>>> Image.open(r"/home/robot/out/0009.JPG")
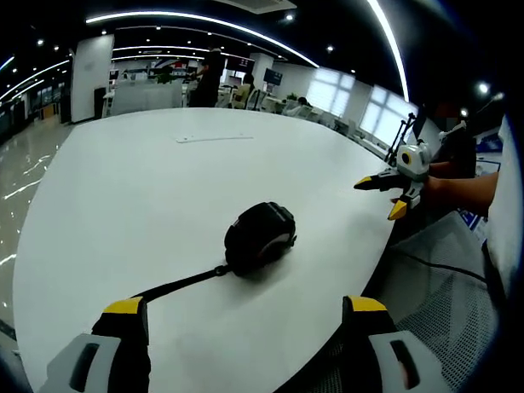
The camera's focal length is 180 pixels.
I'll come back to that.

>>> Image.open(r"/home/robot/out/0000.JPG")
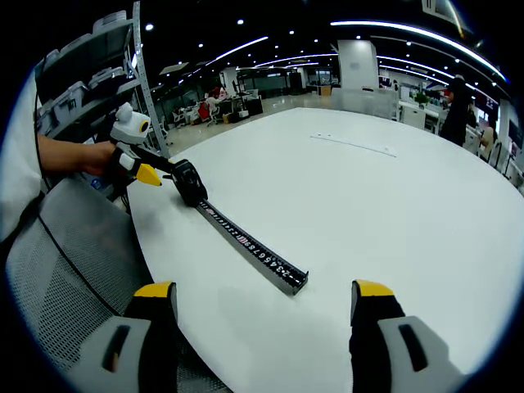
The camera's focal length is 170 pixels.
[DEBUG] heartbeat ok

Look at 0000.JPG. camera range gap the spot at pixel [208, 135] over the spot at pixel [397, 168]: 126.5 inches
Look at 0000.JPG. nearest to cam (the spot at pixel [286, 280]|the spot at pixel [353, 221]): the spot at pixel [286, 280]
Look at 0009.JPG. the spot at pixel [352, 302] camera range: 3.4 inches
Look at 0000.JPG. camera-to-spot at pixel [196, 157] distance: 22.0 inches
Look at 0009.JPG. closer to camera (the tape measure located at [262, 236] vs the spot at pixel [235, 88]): the tape measure located at [262, 236]
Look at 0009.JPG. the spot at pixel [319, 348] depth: 5.8 inches
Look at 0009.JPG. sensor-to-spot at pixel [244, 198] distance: 13.5 inches
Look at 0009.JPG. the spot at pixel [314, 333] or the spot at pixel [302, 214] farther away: the spot at pixel [302, 214]
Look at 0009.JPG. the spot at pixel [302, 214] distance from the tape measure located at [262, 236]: 7.4 inches
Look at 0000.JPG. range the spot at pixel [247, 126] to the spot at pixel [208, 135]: 126.5 inches
